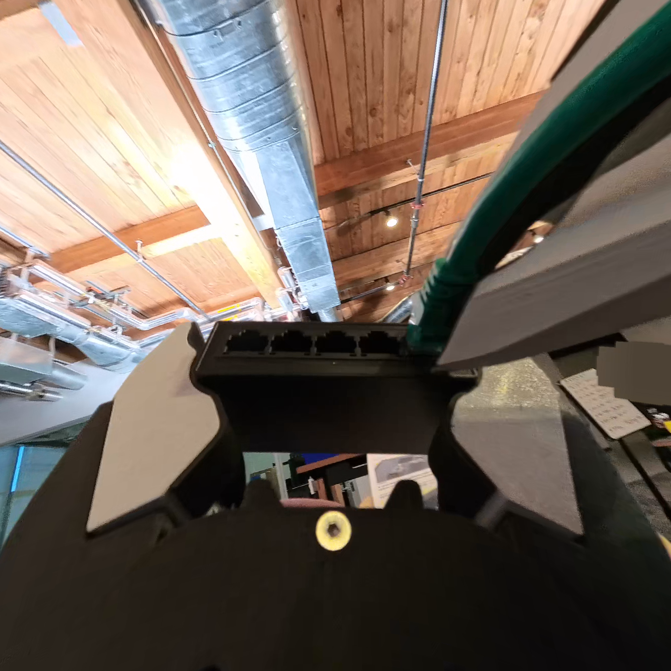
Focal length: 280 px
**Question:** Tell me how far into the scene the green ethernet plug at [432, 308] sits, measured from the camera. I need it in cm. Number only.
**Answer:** 7.4

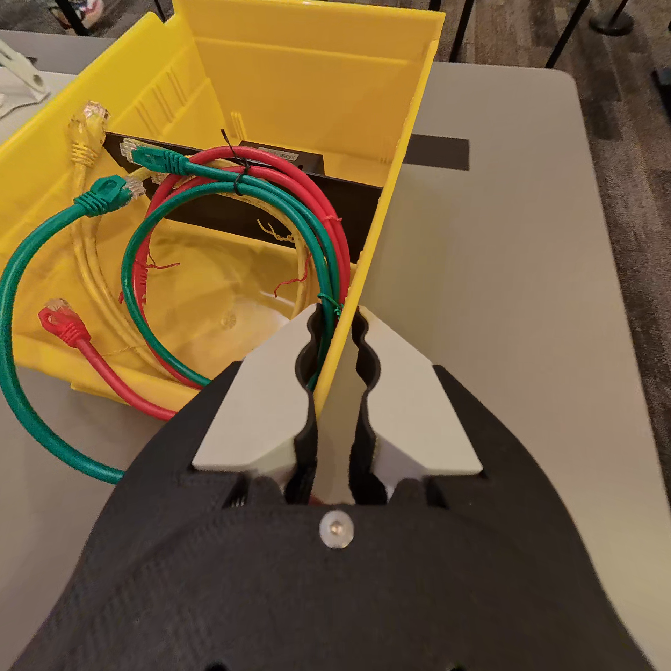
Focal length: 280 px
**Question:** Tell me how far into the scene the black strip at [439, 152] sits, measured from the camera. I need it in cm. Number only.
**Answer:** 29.1

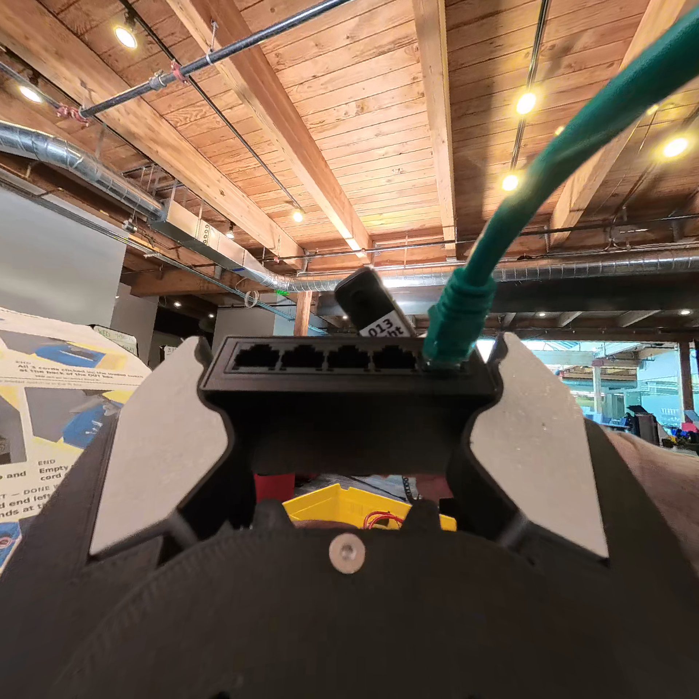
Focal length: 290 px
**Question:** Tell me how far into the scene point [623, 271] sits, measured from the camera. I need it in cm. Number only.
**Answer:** 332.0

